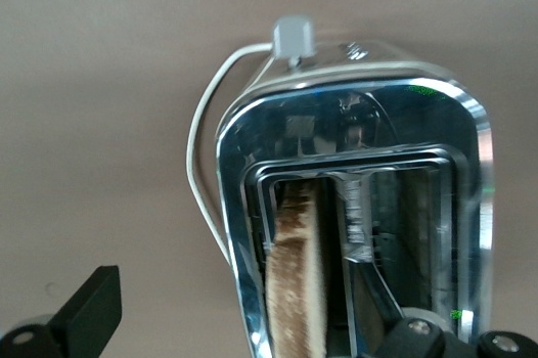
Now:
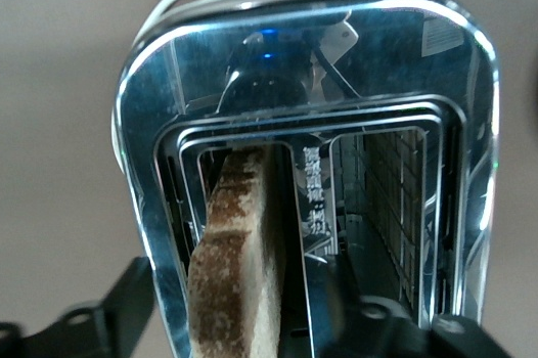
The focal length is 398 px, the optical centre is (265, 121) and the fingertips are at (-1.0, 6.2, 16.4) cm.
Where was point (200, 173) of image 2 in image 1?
[274, 196]
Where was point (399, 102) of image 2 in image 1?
[415, 149]
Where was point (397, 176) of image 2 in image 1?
[418, 202]
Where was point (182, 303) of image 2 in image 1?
[255, 291]
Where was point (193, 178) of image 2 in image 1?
[268, 200]
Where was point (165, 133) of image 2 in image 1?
[249, 169]
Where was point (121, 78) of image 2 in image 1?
[218, 129]
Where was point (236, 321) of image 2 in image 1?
[299, 296]
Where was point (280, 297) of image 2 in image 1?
[327, 285]
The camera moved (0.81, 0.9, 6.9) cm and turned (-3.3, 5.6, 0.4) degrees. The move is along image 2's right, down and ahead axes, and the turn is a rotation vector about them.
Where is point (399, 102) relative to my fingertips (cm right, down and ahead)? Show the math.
Match in image 1: (415, 149)
Lens distortion: small
Without the rotation = (415, 149) rotated by (3.3, -5.6, -0.4) degrees = (372, 125)
Parallax in x = 372 - 399 = -27 px
Pixels from centre = 372 - 265 = 107 px
Depth = (focal length × move right - pixels from centre × move ahead) / parallax = (398 × 0.81 - 107 × 6.9) / (-27) = (322.38 - 738.3) / (-27) = -415.92 / (-27) = 15.4 cm
Right of the camera = (x - centre x) × depth / focal length = (399 - 265) × 15.4 / 398 = 5.2 cm
Down from the camera = (y - centre y) × depth / focal length = (102 - 121) × 15.4 / 398 = -0.7 cm
From the fingertips = (right, down, depth) - fingertips = (5.2, -0.7, 15.4) - (-1.0, 6.2, 16.4) = (6.2, -6.9, -1.0) cm
Between the fingers? no
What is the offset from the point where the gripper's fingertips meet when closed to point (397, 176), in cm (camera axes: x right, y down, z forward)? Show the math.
Match in image 1: (418, 202)
Lens distortion: small
Without the rotation = (418, 202) rotated by (3.3, -5.6, -0.4) degrees = (374, 175)
Parallax in x = 374 - 397 = -23 px
Pixels from centre = 374 - 265 = 109 px
Depth = (focal length × move right - pixels from centre × move ahead) / parallax = (398 × 0.81 - 109 × 6.9) / (-23) = (322.38 - 752.1) / (-23) = -429.72 / (-23) = 18.7 cm
Right of the camera = (x - centre x) × depth / focal length = (397 - 265) × 18.7 / 398 = 6.2 cm
Down from the camera = (y - centre y) × depth / focal length = (176 - 121) × 18.7 / 398 = 2.6 cm
From the fingertips = (right, down, depth) - fingertips = (6.2, 2.6, 18.7) - (-1.0, 6.2, 16.4) = (7.2, -3.6, 2.3) cm
Between the fingers? no
